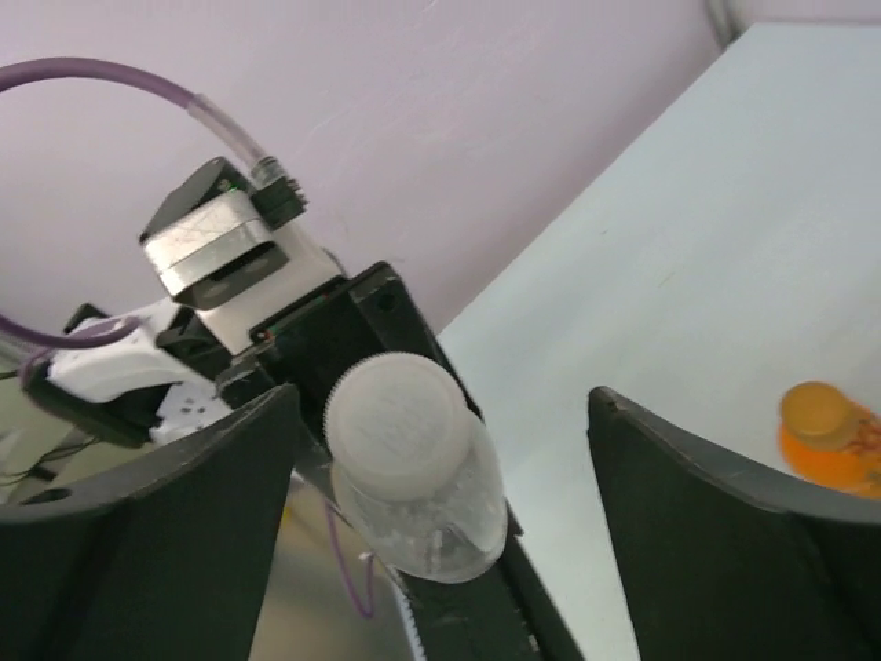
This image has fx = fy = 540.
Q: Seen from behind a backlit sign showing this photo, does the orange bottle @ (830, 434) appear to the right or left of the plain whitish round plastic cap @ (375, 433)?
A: left
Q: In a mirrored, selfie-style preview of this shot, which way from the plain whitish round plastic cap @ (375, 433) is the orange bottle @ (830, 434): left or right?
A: left
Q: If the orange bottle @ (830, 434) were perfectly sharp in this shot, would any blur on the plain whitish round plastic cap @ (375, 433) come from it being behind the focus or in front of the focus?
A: in front of the focus
